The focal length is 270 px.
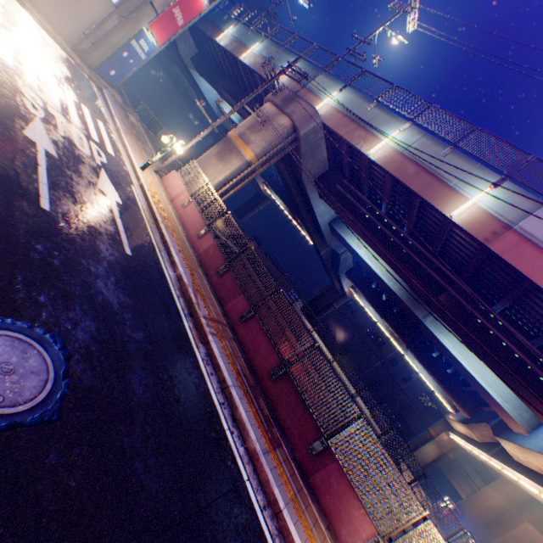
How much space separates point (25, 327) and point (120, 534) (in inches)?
108

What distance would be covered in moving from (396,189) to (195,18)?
20393mm

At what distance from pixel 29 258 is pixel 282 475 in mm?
6898

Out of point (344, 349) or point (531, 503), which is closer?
point (531, 503)

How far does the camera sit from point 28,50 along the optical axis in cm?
1055

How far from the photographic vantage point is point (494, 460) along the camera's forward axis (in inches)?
711

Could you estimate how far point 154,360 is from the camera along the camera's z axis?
5441mm

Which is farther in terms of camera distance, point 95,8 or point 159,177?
point 95,8

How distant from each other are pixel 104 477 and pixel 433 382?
34.6 meters

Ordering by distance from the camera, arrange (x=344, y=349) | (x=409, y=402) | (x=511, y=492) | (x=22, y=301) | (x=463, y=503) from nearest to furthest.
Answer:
(x=22, y=301)
(x=511, y=492)
(x=463, y=503)
(x=409, y=402)
(x=344, y=349)

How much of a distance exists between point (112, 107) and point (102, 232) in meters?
14.3

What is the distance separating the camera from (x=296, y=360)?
8539mm

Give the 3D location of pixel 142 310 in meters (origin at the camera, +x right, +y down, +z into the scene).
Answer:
(-2.93, 0.88, 6.18)

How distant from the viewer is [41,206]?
5398mm

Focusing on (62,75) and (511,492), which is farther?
(511,492)

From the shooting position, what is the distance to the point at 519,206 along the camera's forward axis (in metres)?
10.1

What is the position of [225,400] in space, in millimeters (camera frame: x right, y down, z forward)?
(-1150, 3217, 6750)

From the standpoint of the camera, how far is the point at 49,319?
398 centimetres

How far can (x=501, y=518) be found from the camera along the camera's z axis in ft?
70.9

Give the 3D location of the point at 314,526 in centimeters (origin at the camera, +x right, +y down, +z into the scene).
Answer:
(99, 588, 626)

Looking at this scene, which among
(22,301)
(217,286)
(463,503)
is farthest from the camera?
(463,503)

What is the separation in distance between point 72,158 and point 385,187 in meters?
13.0

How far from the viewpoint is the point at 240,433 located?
21.1 ft
